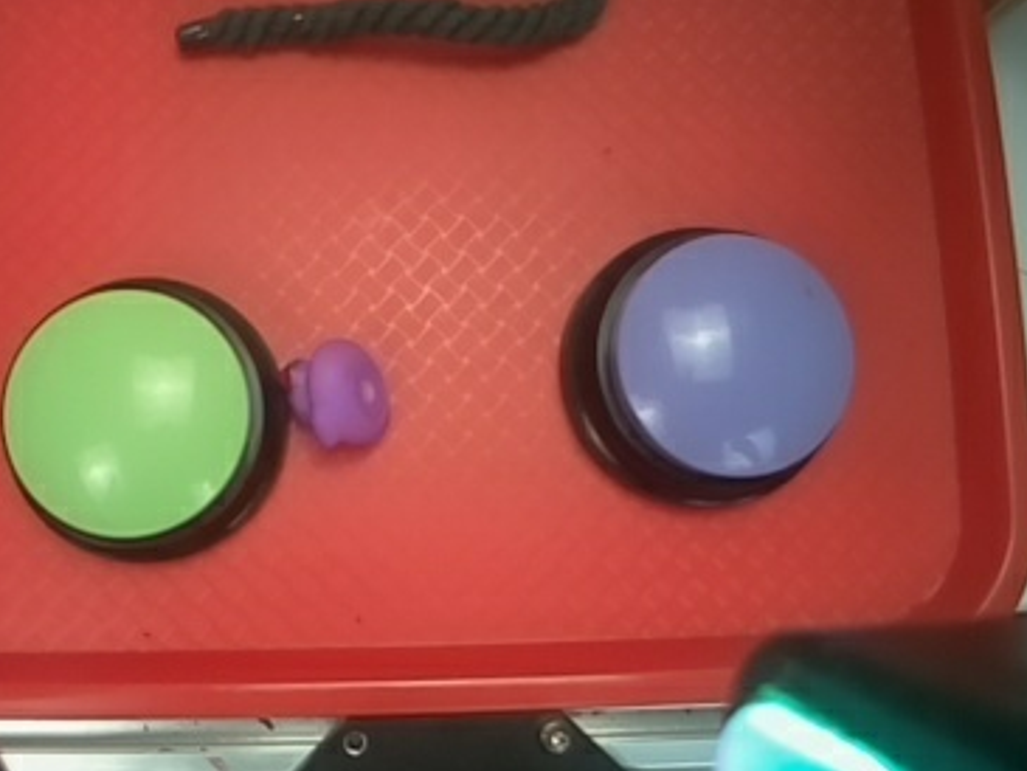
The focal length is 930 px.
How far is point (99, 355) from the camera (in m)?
0.257
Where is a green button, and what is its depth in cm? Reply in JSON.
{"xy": [142, 420], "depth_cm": 25.7}
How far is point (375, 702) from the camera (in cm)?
28.0
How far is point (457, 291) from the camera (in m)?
0.302
